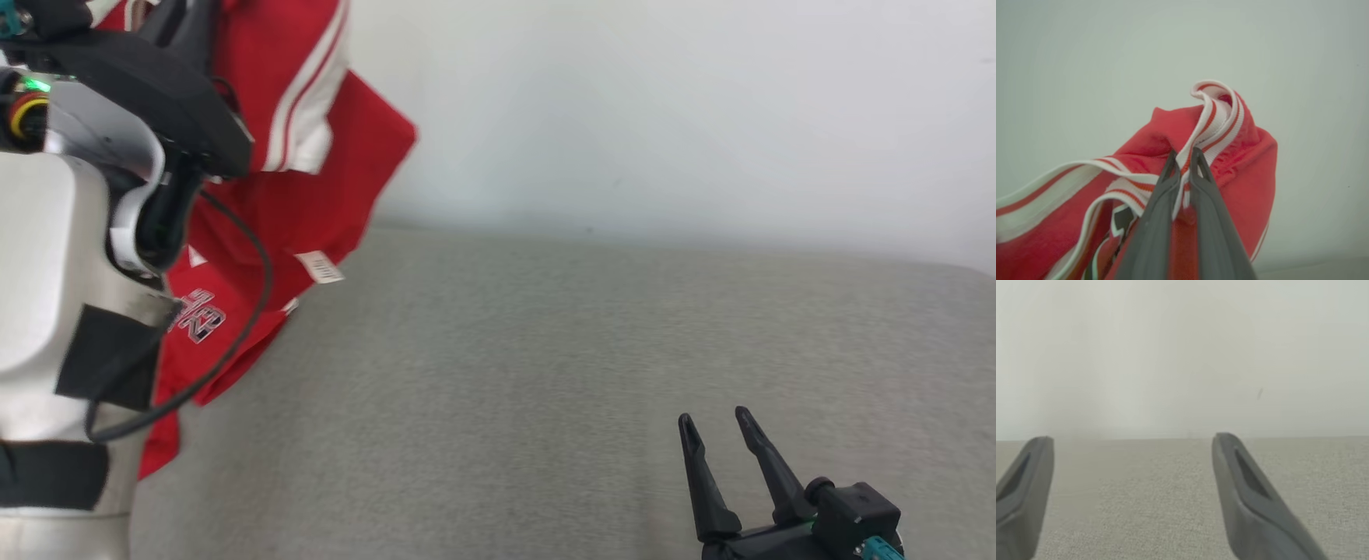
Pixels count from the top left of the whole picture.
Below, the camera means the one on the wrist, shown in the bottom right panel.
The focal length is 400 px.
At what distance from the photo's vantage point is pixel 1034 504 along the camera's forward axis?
8.6 cm

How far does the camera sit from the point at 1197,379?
0.63m

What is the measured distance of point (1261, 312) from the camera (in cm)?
57.0

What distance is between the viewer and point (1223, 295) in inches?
22.63

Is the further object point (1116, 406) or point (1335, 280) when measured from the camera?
point (1116, 406)

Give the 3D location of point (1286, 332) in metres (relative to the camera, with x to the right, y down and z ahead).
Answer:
(0.141, -0.121, 0.572)

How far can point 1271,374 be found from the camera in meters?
0.60

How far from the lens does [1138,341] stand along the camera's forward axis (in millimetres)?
637

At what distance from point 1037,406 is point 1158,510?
482 millimetres

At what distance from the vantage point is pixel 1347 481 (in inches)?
13.92

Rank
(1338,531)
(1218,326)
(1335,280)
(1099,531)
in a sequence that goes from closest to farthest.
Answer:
(1338,531) → (1099,531) → (1335,280) → (1218,326)

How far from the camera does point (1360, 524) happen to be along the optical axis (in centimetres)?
30.0

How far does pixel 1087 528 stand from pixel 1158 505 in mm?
65

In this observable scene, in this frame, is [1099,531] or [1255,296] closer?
[1099,531]

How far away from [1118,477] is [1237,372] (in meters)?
0.28

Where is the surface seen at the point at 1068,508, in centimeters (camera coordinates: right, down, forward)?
(-10.9, 8.3, 37.1)

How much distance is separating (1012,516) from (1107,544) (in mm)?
252

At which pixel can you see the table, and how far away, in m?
[1131,449], 0.481 m
